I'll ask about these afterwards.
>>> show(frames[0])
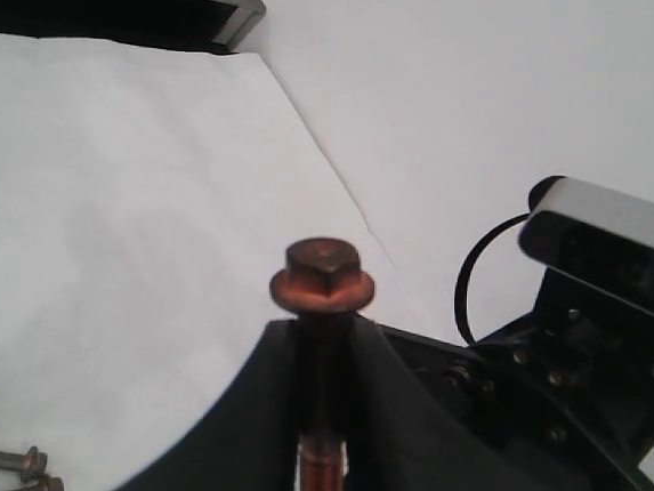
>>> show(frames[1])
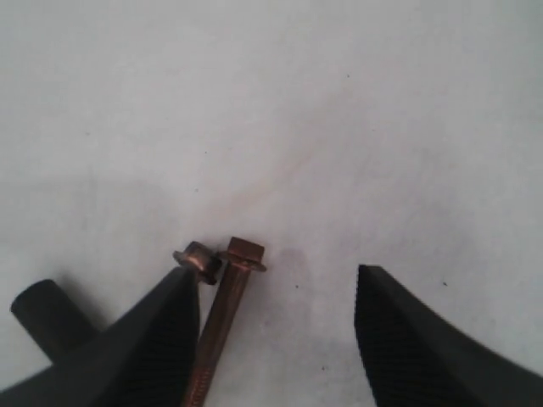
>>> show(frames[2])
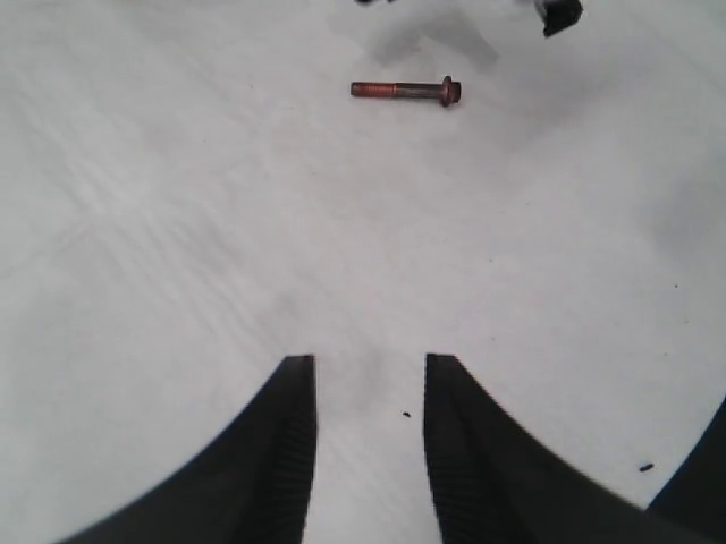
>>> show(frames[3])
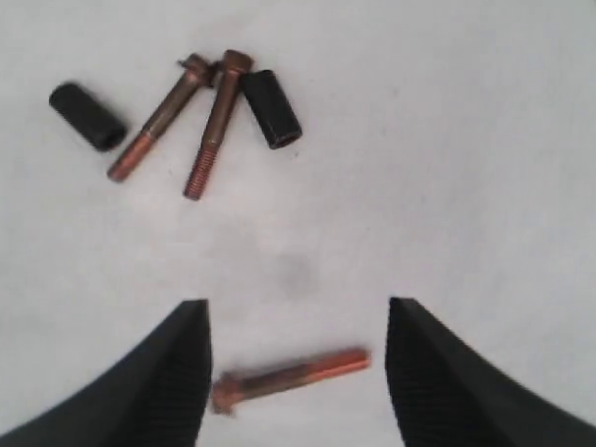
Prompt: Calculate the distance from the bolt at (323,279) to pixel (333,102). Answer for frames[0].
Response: 69.0cm

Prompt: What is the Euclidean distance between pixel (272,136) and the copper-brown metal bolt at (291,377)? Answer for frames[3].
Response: 11.0cm

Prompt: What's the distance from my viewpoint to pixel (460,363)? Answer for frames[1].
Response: 7.1cm

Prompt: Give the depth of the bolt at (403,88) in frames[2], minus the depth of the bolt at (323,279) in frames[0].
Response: 26.8cm

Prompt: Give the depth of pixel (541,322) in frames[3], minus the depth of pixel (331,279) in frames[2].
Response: -8.9cm

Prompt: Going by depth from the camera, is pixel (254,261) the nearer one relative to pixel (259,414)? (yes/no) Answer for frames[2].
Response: No

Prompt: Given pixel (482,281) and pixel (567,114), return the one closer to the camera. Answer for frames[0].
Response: Pixel (567,114)

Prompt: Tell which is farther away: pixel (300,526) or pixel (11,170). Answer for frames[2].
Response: Pixel (11,170)

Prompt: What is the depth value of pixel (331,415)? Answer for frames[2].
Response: 28.2cm

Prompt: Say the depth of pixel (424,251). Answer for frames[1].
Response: 15.7cm

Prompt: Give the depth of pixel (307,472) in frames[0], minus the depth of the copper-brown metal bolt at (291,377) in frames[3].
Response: -10.6cm

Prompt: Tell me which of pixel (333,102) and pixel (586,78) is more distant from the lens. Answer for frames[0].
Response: Pixel (333,102)

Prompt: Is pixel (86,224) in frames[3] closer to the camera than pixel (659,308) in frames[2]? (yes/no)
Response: Yes

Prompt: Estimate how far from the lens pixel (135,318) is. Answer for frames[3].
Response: 23.0cm

